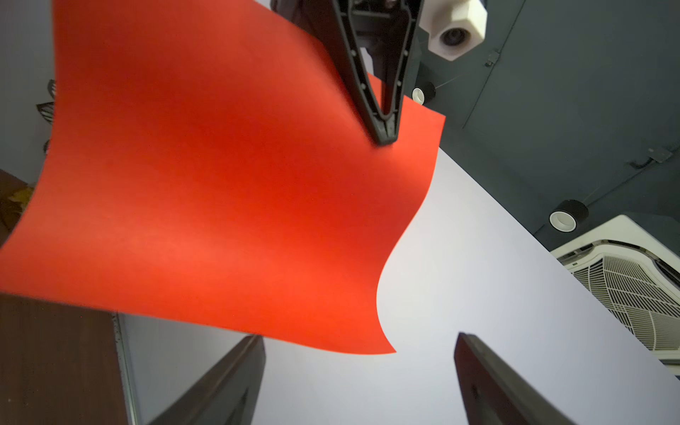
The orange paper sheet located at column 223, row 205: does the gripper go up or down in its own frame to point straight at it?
up
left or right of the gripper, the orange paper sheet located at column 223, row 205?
left
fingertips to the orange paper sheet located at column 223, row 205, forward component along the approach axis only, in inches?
roughly 1.5 inches
